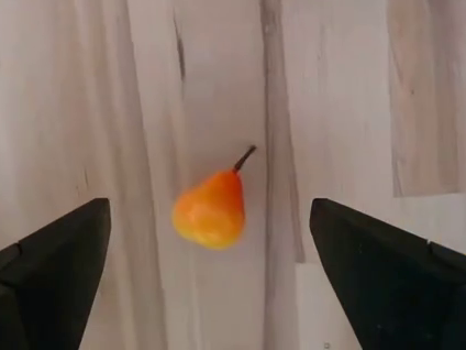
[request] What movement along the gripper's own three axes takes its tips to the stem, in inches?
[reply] 0.9 inches right, then 0.1 inches up, then 2.3 inches forward
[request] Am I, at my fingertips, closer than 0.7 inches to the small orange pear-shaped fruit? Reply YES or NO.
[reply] NO
